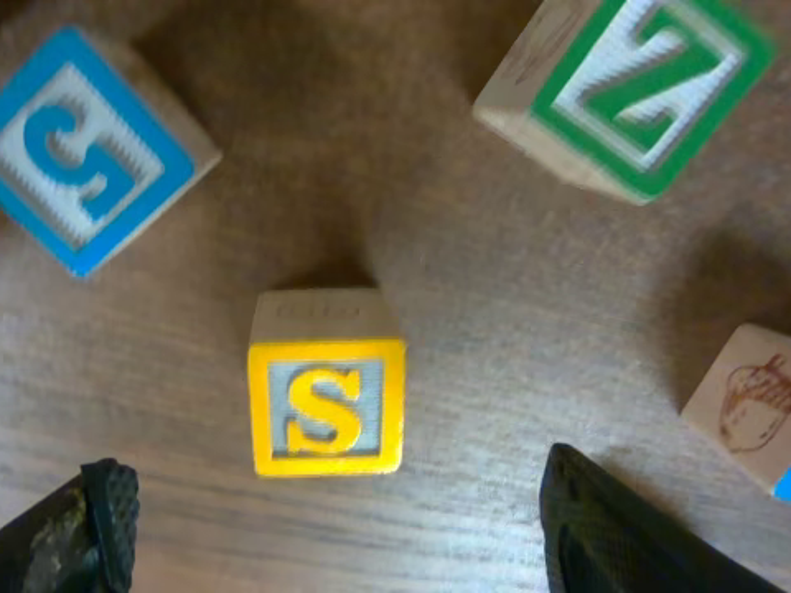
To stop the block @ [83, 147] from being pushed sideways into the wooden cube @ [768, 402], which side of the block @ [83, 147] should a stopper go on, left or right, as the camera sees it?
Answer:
right
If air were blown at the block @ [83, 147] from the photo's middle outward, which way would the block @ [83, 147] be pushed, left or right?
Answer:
left
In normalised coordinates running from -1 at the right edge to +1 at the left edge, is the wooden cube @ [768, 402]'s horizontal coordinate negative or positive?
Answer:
negative
